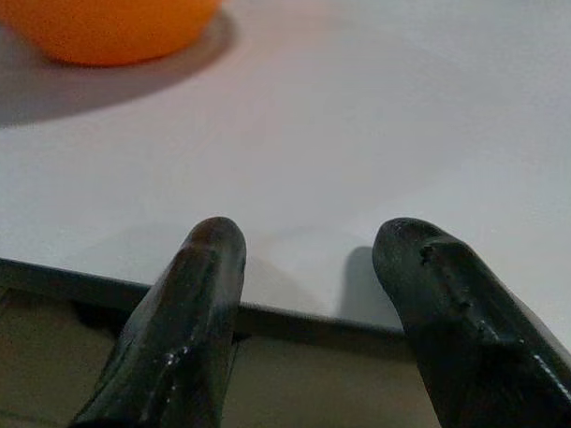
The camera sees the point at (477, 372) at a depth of 6cm.
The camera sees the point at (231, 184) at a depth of 13cm.
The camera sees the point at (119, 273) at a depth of 11cm.
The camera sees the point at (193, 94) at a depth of 18cm.
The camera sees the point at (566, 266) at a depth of 11cm.
